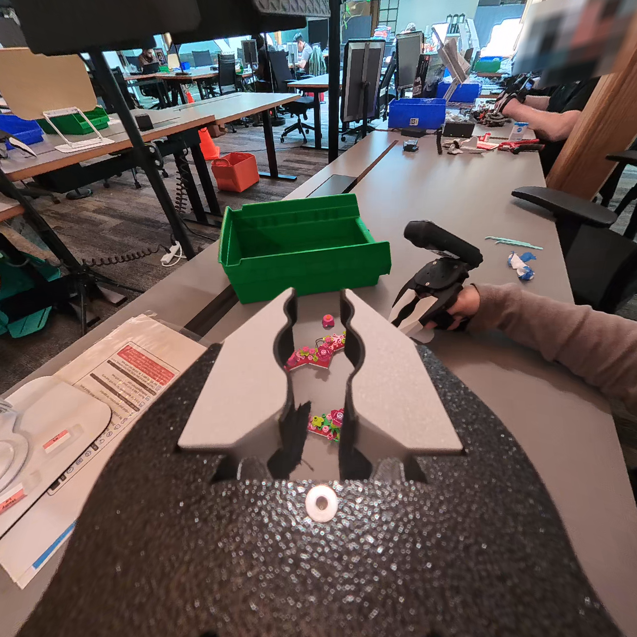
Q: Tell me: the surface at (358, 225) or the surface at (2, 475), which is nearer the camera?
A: surface at (2, 475)
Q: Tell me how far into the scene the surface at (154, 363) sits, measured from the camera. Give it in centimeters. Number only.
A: 40.9
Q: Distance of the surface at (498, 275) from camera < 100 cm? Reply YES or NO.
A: YES
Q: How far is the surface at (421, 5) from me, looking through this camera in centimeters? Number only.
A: 451.5
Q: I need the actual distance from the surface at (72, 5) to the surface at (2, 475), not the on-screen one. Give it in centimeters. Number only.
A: 48.7
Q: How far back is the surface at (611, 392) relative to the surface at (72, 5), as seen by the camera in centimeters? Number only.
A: 8.9
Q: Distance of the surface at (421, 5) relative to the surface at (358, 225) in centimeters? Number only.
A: 662.0
